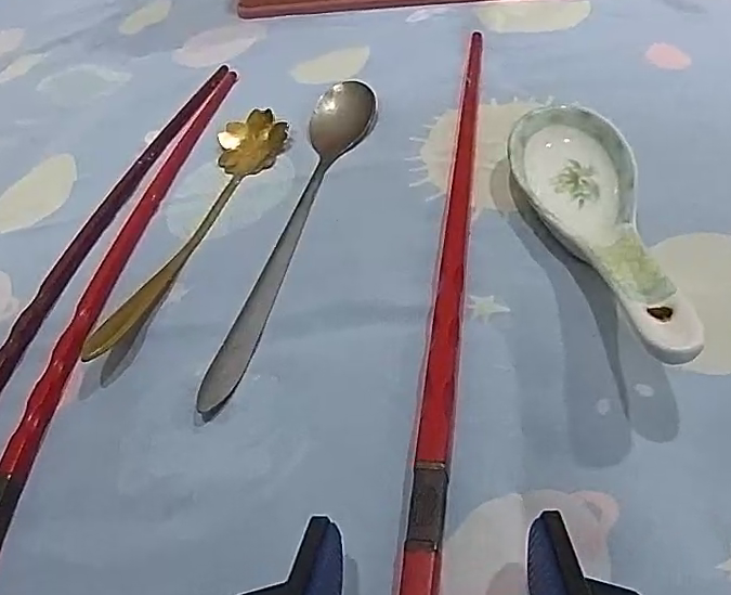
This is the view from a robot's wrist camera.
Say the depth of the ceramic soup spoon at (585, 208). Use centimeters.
The ceramic soup spoon at (585, 208) sits about 18.9 cm away.
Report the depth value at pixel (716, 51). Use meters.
I'd estimate 0.239 m.
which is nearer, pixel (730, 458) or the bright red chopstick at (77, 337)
pixel (730, 458)
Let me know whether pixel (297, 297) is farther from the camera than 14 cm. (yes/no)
Yes
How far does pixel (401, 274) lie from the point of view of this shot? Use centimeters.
Somewhere near 18.8 cm.
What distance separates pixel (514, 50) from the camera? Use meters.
Maybe 0.261 m.
